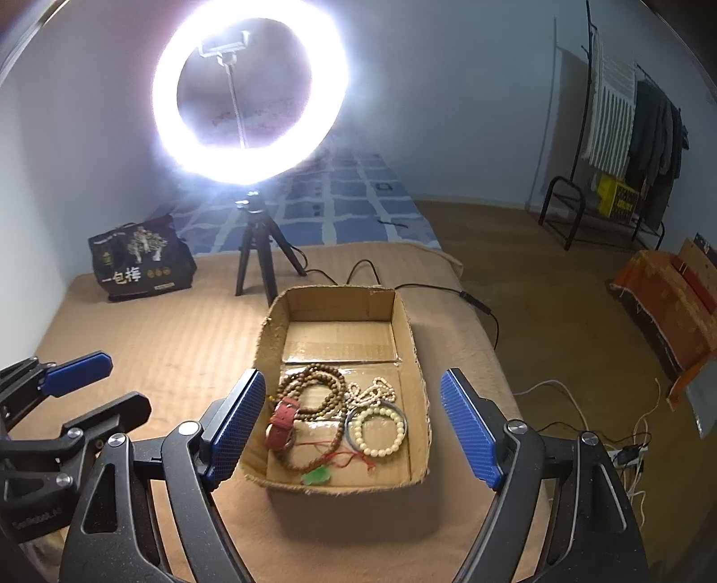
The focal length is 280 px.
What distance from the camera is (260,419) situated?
266 mm

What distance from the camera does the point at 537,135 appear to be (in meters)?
1.300

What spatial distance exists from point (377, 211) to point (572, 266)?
118.7 centimetres

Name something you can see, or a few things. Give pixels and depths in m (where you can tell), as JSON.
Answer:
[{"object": "black tripod", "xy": [262, 250], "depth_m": 0.378}, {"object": "dark bangle", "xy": [403, 417]}, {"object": "cream bead bracelet", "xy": [377, 431]}, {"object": "black printed bag", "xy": [138, 259], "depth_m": 0.422}, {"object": "red leather strap watch", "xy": [282, 424], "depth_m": 0.232}, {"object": "small pale bead chain", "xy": [374, 389]}]

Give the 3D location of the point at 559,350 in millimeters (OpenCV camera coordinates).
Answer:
(716, 182, 747)

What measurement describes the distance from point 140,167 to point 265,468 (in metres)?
1.126

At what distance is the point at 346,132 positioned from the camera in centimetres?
136.0

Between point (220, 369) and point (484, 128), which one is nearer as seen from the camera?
point (220, 369)

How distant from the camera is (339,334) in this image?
39.3 cm

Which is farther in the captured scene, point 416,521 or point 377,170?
point 377,170

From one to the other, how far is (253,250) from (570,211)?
2.301 metres

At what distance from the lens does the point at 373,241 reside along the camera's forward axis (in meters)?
0.597

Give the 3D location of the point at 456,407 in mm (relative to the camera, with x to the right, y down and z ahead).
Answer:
(41, 44, 98)

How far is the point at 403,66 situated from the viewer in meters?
1.095

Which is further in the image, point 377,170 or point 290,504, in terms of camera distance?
point 377,170

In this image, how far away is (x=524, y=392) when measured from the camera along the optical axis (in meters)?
0.642

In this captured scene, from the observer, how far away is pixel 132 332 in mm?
389

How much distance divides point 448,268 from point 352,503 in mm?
459
